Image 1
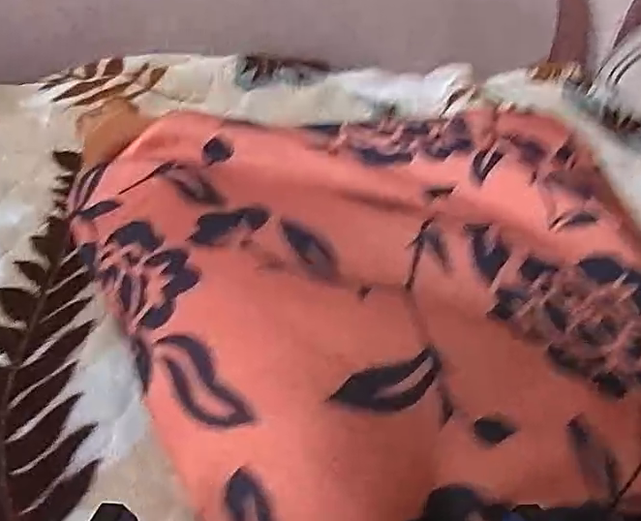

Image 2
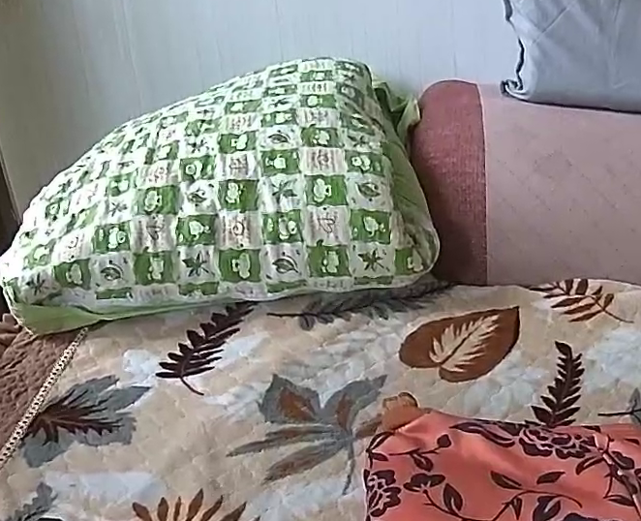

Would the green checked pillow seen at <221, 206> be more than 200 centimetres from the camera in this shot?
No
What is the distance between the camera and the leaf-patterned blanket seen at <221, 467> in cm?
47.8 centimetres, roughly.
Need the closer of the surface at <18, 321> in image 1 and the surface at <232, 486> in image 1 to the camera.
The surface at <232, 486> in image 1 is the nearer one.
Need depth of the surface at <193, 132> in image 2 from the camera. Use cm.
71.6 centimetres.
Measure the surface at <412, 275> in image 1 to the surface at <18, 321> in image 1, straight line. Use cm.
It's about 15.2 centimetres.
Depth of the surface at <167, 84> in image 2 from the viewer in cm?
107.5 centimetres, roughly.
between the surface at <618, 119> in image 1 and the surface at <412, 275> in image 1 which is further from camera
It's the surface at <618, 119> in image 1.
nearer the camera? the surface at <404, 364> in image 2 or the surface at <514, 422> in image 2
The surface at <514, 422> in image 2 sits closer.
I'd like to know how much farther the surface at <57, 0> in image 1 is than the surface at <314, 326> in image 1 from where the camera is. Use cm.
Roughly 23.3 centimetres.
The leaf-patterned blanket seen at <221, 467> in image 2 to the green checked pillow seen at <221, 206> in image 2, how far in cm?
Just about 29.6 centimetres.
